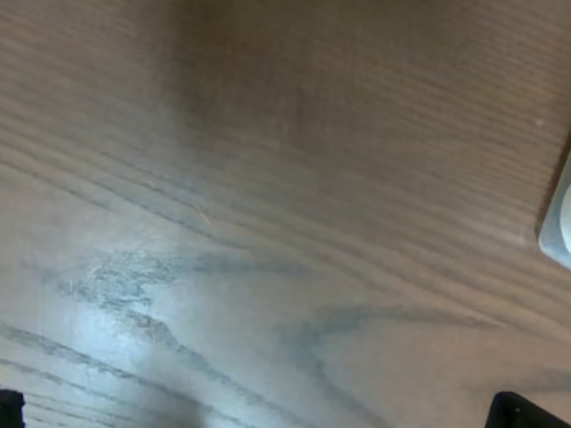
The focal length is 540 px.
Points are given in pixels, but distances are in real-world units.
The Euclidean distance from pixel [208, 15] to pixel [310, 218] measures 10.0 cm.
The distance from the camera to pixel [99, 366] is 25.0 cm.
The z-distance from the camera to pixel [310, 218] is 25.1 cm.
